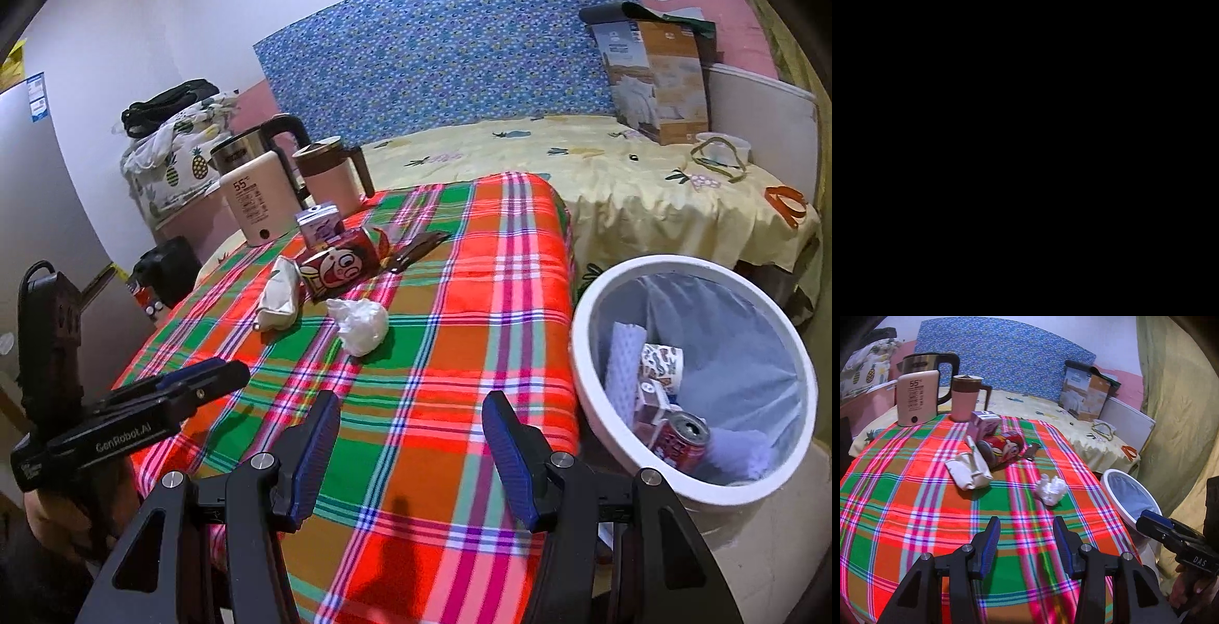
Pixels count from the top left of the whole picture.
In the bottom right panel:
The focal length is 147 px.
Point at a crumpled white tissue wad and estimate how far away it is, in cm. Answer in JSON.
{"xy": [1051, 490], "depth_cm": 20.6}
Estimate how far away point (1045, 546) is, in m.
0.166
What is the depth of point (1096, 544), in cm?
18.3
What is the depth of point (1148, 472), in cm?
86.4
